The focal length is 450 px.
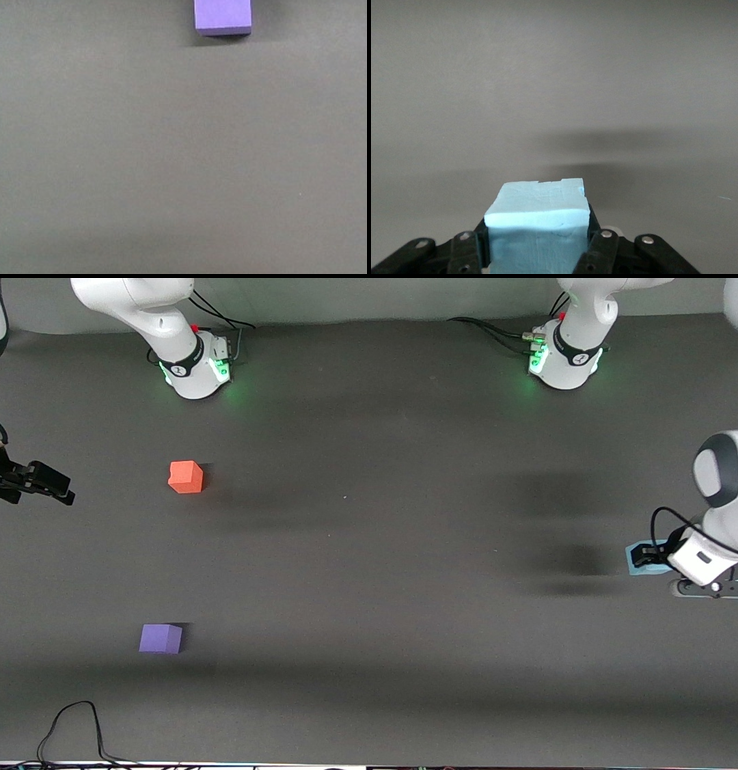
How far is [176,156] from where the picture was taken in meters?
0.57

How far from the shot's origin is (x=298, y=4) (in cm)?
53.4

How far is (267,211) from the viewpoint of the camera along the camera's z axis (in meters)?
0.56

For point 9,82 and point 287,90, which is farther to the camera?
point 9,82

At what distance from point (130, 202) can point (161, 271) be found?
101 mm

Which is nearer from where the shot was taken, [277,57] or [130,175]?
[277,57]

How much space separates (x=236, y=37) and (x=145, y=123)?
15.6cm

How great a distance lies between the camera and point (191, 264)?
58.5 centimetres

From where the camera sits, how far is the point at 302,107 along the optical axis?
0.54 metres

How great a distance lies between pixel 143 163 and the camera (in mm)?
582

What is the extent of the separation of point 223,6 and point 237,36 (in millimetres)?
61

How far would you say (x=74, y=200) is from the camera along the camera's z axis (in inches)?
23.66

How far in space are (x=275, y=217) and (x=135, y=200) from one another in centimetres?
18.0

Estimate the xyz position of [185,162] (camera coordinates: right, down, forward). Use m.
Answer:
(0.004, 0.032, 0.573)

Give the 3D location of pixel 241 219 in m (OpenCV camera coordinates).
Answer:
(0.075, 0.106, 0.569)

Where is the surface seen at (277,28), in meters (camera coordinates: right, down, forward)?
(0.114, -0.133, 0.540)

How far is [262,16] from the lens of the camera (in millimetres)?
542

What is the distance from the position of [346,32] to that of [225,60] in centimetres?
15.2

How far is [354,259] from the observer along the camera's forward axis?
55.1 centimetres

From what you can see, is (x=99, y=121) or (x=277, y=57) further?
(x=99, y=121)

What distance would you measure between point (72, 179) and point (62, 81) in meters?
0.12
